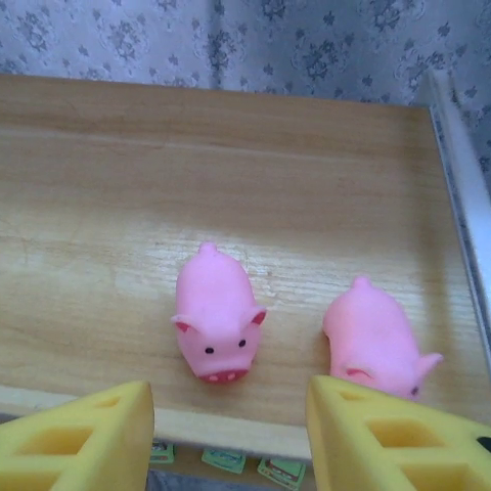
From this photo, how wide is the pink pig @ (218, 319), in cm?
About 3.0 cm, judging by the image.
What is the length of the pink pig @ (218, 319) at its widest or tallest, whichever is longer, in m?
My estimate is 0.046 m.
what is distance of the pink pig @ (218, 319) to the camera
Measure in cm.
Maybe 13.4 cm.
